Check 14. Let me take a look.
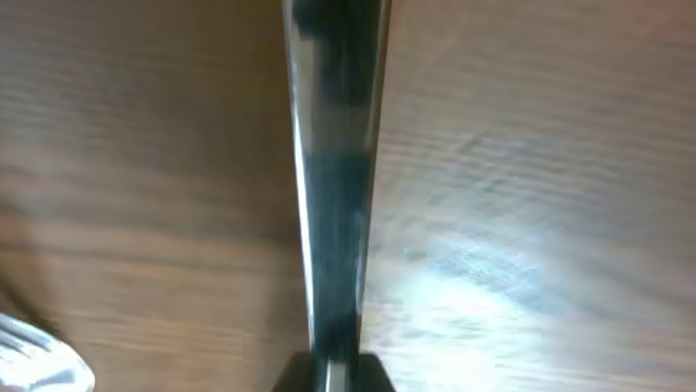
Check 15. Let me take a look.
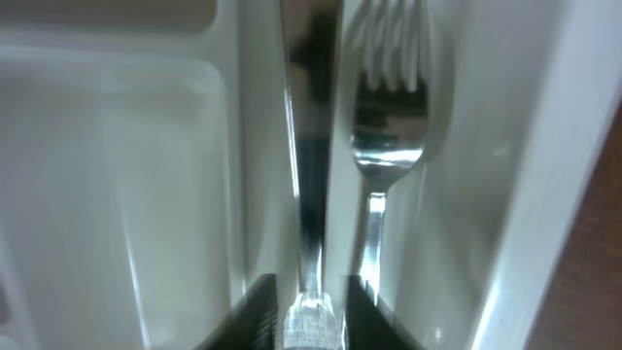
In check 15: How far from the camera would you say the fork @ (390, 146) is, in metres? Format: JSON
{"value_m": 0.119}
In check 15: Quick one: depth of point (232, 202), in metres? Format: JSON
{"value_m": 0.142}
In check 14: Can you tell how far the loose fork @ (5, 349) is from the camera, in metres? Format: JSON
{"value_m": 0.123}
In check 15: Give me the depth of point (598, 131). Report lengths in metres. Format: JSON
{"value_m": 0.125}
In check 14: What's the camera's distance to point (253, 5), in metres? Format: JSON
{"value_m": 0.087}
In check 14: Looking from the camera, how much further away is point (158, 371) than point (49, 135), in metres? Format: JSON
{"value_m": 0.030}
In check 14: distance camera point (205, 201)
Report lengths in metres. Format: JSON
{"value_m": 0.104}
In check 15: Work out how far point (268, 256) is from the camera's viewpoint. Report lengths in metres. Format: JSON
{"value_m": 0.147}
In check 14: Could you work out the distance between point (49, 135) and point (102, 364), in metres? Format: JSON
{"value_m": 0.066}
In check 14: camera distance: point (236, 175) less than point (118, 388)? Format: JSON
{"value": true}
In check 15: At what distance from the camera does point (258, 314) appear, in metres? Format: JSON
{"value_m": 0.068}
